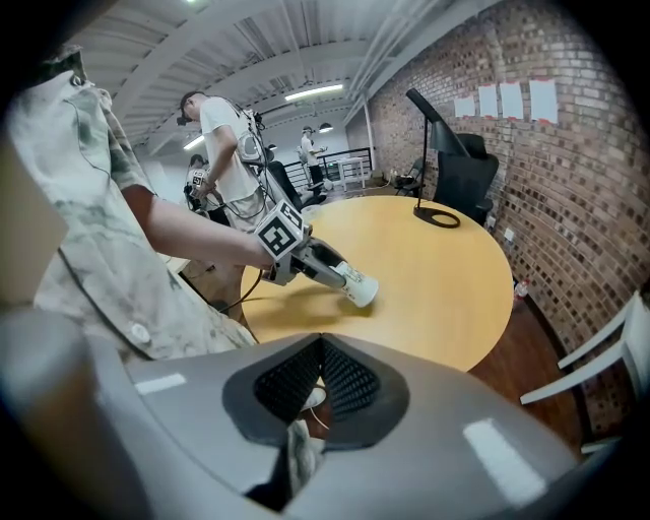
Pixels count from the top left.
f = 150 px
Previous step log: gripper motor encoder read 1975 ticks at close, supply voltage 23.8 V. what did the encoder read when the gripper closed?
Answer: The encoder read 1975 ticks at close.
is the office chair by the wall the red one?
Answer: No, that chair is black.
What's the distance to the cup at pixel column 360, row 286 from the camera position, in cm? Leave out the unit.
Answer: 29.6
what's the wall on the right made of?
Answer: Brick, by the look of it.
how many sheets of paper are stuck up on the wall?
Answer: There are four sheets on the wall.
